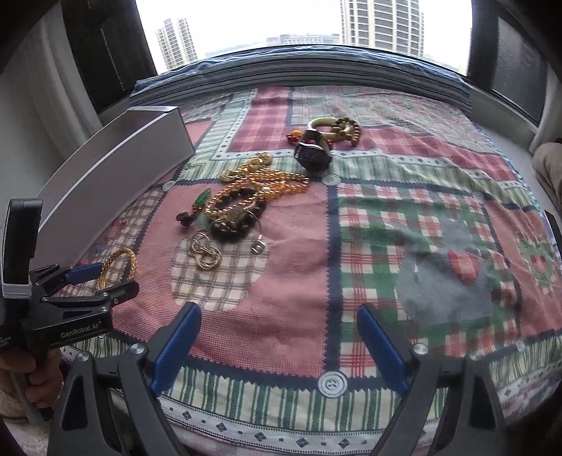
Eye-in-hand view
Q: What's the camera depth reading for point 282,258 (centimetres)? Number only.
A: 21.0
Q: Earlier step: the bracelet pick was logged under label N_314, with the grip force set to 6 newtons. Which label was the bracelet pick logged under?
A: N_314
Q: Which has the larger depth value, the white box at 115,158 or point 354,355?
A: white box at 115,158
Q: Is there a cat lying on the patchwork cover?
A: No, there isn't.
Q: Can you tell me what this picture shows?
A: Beaded jewelry and a dark watch-like item lie on a patchwork cover near a window, with a white box at the left and gripper parts in view.
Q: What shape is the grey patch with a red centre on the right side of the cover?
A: Roughly a heart
